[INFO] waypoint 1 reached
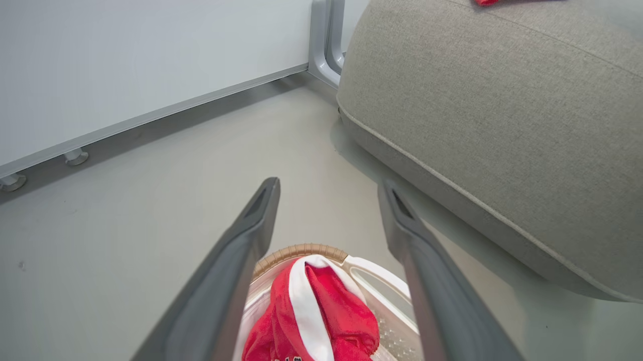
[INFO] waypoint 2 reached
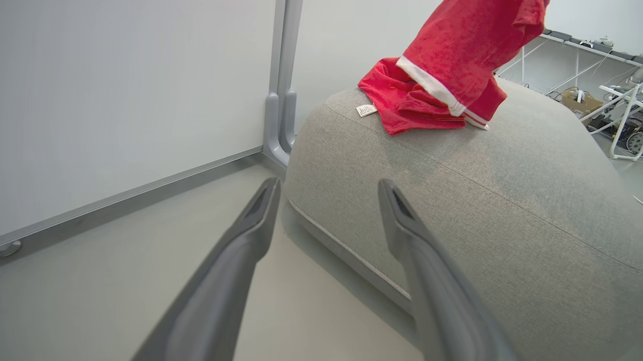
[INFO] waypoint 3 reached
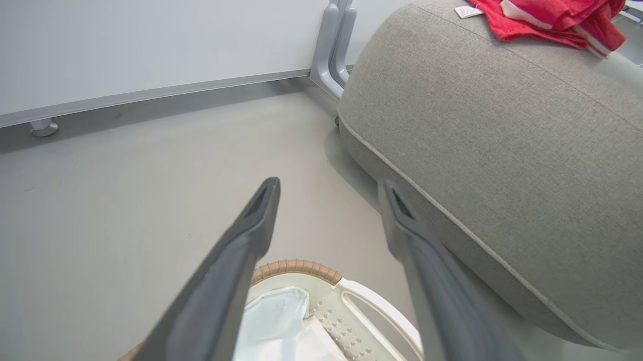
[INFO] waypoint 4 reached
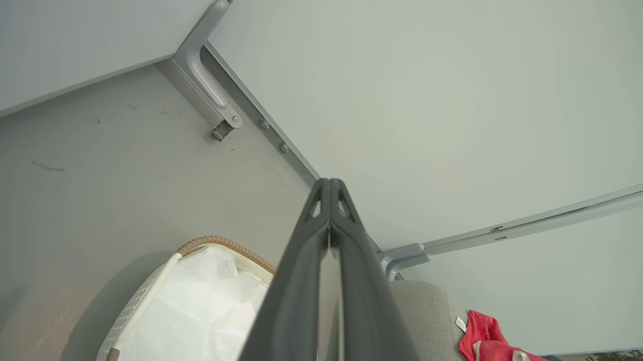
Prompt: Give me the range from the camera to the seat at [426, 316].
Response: 57.0 cm

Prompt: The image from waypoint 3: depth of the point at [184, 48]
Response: 41.7 cm

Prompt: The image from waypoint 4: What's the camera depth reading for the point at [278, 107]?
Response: 68.9 cm

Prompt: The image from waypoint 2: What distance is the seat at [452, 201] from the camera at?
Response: 31.3 cm

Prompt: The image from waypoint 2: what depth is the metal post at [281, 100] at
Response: 69.1 cm

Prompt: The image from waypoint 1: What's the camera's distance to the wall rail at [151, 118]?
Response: 46.0 cm

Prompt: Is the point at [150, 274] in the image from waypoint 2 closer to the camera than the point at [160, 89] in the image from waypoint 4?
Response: Yes

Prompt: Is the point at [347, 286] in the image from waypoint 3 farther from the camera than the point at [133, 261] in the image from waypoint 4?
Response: No

